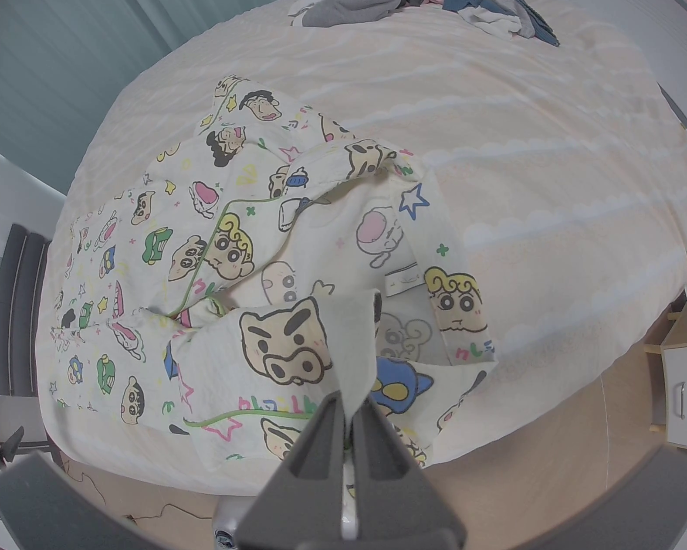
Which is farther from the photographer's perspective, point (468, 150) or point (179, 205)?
point (179, 205)

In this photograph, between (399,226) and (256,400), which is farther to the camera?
(399,226)

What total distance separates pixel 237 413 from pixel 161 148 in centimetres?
39.8

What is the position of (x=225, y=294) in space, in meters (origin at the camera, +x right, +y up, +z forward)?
(-0.091, -0.015, 0.163)

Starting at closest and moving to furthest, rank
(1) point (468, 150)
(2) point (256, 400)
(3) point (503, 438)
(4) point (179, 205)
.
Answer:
(2) point (256, 400) < (3) point (503, 438) < (1) point (468, 150) < (4) point (179, 205)

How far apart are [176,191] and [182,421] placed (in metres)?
0.245

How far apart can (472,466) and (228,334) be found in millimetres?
201

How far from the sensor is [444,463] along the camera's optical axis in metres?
0.131

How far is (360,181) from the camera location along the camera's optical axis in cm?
16.5

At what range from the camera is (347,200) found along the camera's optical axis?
0.160m

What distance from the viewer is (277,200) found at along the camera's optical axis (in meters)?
0.165

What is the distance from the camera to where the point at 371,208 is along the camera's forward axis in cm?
17.0

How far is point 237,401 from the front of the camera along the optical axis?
0.102 meters

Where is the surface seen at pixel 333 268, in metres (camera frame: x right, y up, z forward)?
(-0.006, 0.004, 0.146)

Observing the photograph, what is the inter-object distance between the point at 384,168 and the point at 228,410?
0.646 ft

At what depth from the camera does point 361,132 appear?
7.70 inches

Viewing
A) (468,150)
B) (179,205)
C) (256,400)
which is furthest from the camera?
(179,205)

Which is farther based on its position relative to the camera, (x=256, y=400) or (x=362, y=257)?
(x=362, y=257)

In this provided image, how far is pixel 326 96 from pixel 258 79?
6.04 inches

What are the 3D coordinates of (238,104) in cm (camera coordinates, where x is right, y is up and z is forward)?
(-12.2, 19.8, 20.9)

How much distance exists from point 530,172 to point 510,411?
19.4 cm

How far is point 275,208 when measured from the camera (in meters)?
0.164

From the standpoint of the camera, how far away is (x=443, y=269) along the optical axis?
137 millimetres
